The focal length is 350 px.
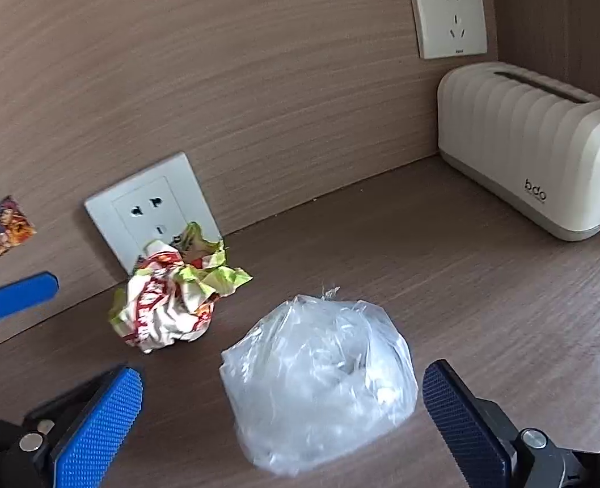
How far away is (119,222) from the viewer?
0.790ft

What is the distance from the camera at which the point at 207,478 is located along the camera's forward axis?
0.14 metres

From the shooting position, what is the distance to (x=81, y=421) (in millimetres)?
69

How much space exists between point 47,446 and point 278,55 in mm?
257

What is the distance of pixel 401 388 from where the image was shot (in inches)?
5.08

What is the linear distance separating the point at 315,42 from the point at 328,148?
91 millimetres

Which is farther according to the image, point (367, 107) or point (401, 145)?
point (401, 145)

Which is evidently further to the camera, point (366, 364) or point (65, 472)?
point (366, 364)

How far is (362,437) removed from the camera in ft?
0.40

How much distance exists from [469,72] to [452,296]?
0.629ft

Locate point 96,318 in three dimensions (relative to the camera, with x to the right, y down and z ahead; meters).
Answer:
(-0.171, 0.060, 0.252)

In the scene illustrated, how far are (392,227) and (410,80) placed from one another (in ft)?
0.45

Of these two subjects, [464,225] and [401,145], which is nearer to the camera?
[464,225]

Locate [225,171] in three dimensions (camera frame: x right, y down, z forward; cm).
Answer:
(-5.7, -5.7, 26.4)

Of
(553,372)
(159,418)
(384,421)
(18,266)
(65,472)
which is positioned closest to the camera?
(65,472)

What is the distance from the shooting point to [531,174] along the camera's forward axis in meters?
0.21

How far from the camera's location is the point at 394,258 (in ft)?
0.77

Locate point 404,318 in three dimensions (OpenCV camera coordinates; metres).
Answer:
(0.062, 0.043, 0.195)

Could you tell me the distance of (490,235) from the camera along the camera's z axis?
23.0 centimetres

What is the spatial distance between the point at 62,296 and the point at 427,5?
413 mm

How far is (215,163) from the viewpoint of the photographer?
0.843 feet

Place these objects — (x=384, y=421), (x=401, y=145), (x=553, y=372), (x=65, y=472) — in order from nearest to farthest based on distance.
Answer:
(x=65, y=472), (x=384, y=421), (x=553, y=372), (x=401, y=145)

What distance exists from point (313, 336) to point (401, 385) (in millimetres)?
45
